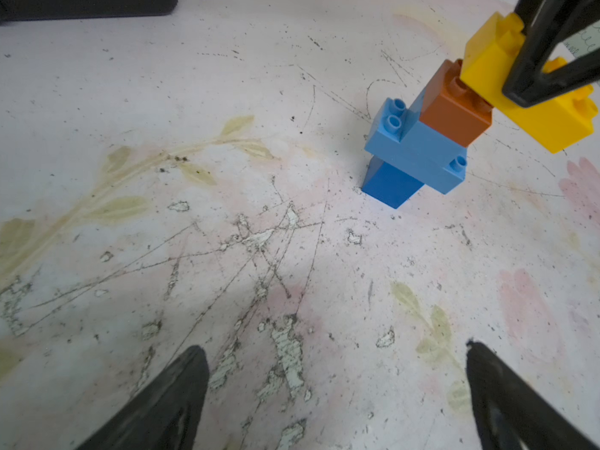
gap between jaw tips and the light blue brick at pixel [442, 178]? Answer: 0.12 m
gap between jaw tips and the yellow brick at pixel [556, 121]? Answer: 0.14 m
